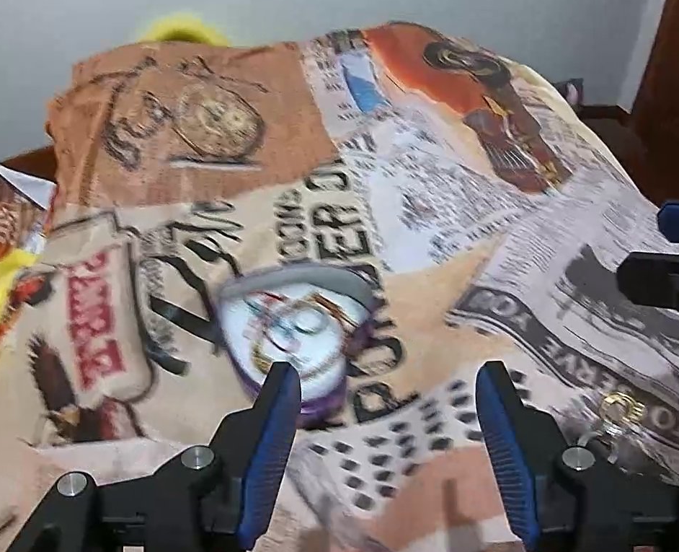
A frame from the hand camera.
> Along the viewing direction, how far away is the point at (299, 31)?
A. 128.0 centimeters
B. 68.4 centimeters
A
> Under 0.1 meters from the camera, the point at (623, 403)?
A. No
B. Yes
A
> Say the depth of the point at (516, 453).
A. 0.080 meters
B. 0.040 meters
A
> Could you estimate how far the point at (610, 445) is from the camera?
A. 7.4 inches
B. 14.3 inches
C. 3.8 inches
A
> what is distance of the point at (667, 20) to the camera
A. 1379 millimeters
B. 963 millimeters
A
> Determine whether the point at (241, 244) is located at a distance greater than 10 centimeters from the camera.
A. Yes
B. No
A
